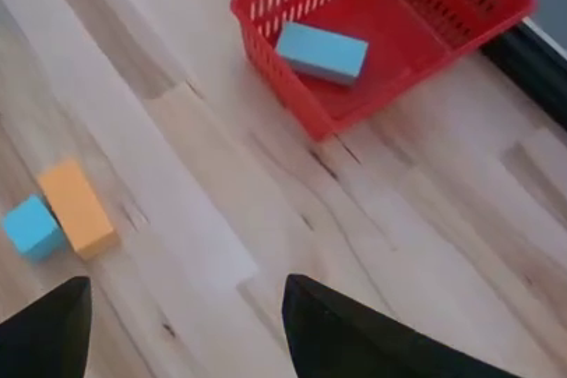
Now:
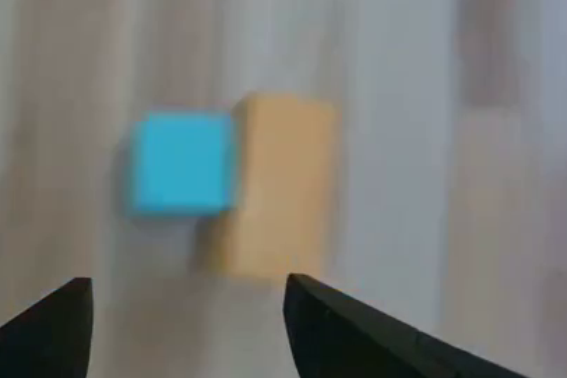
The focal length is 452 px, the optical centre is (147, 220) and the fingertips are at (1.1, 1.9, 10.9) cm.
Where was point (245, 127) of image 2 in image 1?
[43, 193]
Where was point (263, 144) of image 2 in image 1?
[52, 194]
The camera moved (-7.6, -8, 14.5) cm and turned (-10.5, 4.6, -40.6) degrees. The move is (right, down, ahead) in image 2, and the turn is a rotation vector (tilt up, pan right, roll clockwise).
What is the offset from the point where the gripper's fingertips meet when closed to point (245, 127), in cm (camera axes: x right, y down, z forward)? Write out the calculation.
In image 1: (43, 193)
Lens distortion: small
With the camera's turn undone = (43, 193) rotated by (10.5, -4.6, 40.6) degrees = (77, 35)
Disparity in x = 77 - 245 = -168 px
Pixels from centre = 77 - 147 = -70 px
Depth = (focal length * move right - pixels from centre * move ahead) / disparity = (452 * (-7.6) - (-70) * 14.5) / (-168) = (-3435.2 - (-1015)) / (-168) = -2420.2 / (-168) = 14.4 cm
Right of the camera = (x - centre x) * depth / focal length = (245 - 147) * 14.4 / 452 = 3.1 cm
Down from the camera = (y - centre y) * depth / focal length = (127 - 220) * 14.4 / 452 = -3.0 cm
Offset = (right, down, depth) - fingertips = (3.1, -3.0, 14.4) - (1.1, 1.9, 10.9) = (2.0, -4.9, 3.5) cm
Between the fingers? no
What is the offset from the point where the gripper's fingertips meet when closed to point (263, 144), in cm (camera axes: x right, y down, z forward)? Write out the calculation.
In image 1: (52, 194)
Lens distortion: small
With the camera's turn undone = (52, 194) rotated by (10.5, -4.6, 40.6) degrees = (83, 42)
Disparity in x = 83 - 263 = -180 px
Pixels from centre = 83 - 147 = -64 px
Depth = (focal length * move right - pixels from centre * move ahead) / disparity = (452 * (-7.6) - (-64) * 14.5) / (-180) = (-3435.2 - (-928)) / (-180) = -2507.2 / (-180) = 13.9 cm
Right of the camera = (x - centre x) * depth / focal length = (263 - 147) * 13.9 / 452 = 3.6 cm
Down from the camera = (y - centre y) * depth / focal length = (144 - 220) * 13.9 / 452 = -2.3 cm
Offset = (right, down, depth) - fingertips = (3.6, -2.3, 13.9) - (1.1, 1.9, 10.9) = (2.5, -4.2, 3.0) cm
Between the fingers? no
